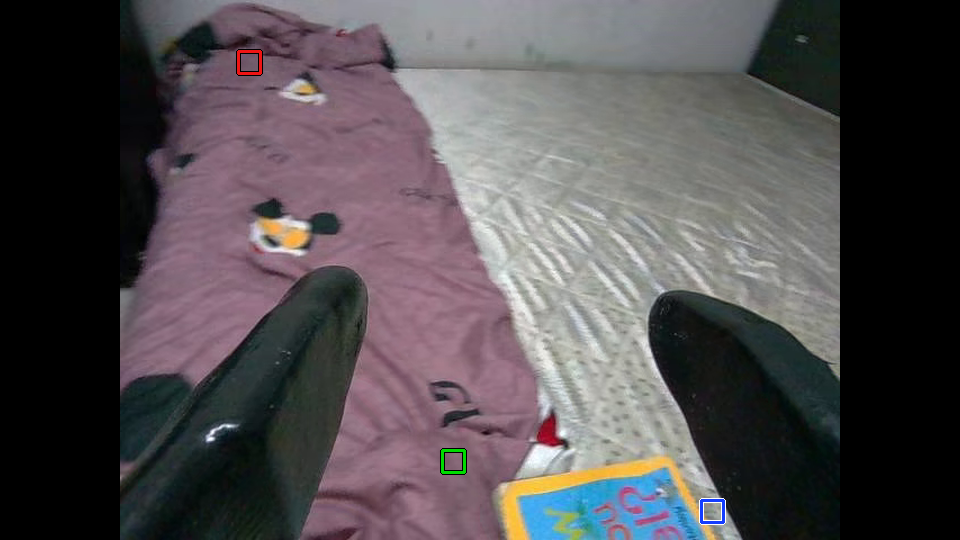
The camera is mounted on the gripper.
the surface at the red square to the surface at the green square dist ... 97.2 cm
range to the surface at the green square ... 36.6 cm
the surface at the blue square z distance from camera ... 41.5 cm
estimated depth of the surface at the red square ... 97.5 cm
